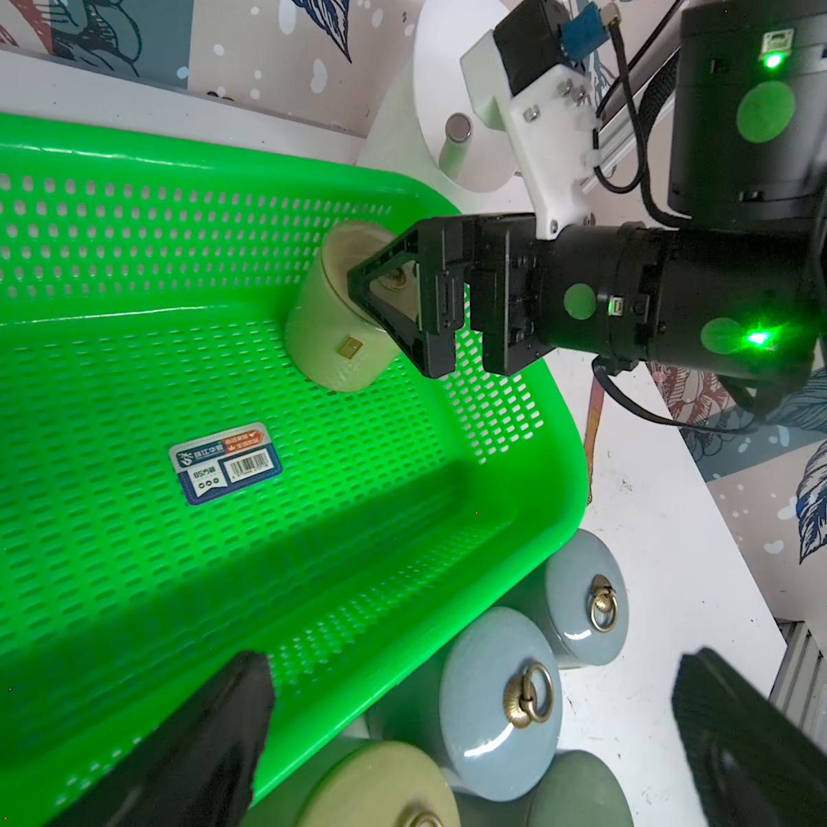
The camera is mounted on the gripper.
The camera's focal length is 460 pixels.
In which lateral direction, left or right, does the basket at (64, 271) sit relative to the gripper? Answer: Left.
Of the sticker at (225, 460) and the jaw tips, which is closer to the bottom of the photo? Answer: The jaw tips.
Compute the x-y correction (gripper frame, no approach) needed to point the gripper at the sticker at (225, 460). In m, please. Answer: Left: 0.151 meters and down: 0.066 meters.
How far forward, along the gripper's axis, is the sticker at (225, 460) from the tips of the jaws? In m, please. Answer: 0.172 meters.
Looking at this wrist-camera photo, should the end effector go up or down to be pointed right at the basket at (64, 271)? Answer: Up.
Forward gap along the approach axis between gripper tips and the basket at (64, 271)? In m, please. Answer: 0.177 meters.
